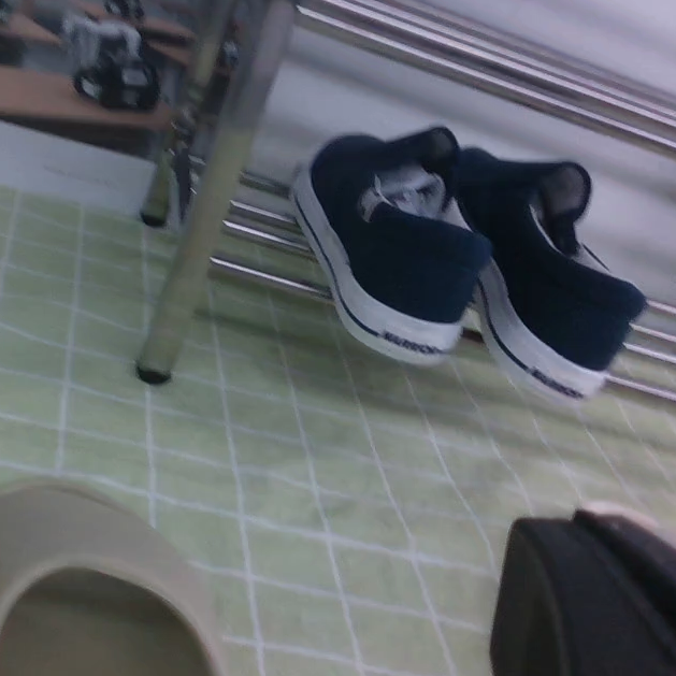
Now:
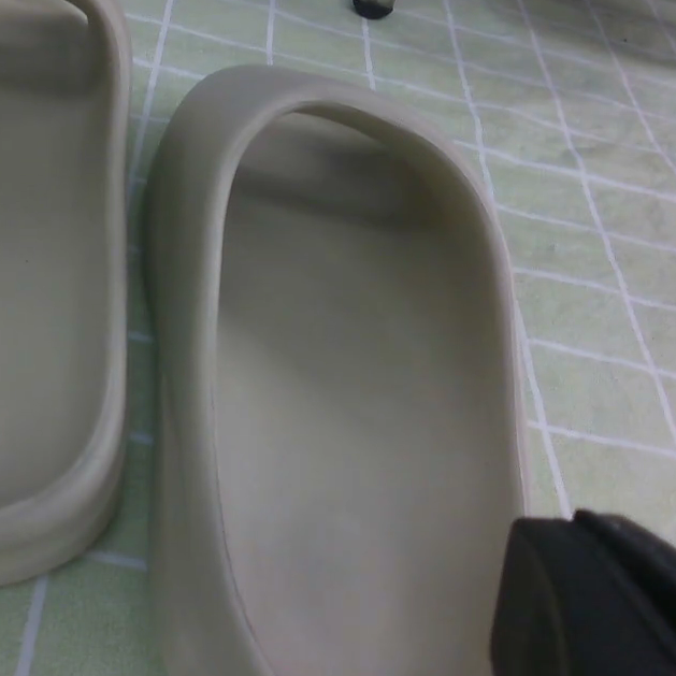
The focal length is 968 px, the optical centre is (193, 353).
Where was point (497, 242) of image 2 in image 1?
out of view
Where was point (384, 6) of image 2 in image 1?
[163, 375]
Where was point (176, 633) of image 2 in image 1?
out of view
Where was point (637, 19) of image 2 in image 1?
[383, 368]
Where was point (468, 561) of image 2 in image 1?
out of view
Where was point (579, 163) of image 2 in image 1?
[325, 525]
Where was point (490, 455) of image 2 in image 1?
out of view
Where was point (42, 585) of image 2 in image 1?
out of view
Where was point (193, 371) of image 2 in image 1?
out of view
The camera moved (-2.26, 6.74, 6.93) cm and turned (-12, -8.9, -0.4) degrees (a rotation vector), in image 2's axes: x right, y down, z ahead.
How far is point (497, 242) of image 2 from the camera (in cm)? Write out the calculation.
In image 1: out of view, so can't triangulate
Estimated depth ≈ 25.7 cm
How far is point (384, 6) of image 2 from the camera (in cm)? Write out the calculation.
In image 1: (163, 375)
Lens distortion: small
Corrected for the turn = (163, 375) rotated by (12, 8.9, 0.4) degrees = (316, 169)
Parallax in y = 169 − 6 = 163 px
Pixels from centre = 169 − 353 = -184 px
Depth = (focal length × move down − pixels from centre × move ahead) / parallax = (968 × 6.74 − (-184) × 6.93) / 163 = (6524.32 − (-1275.12)) / 163 = 7799.44 / 163 = 47.8 cm
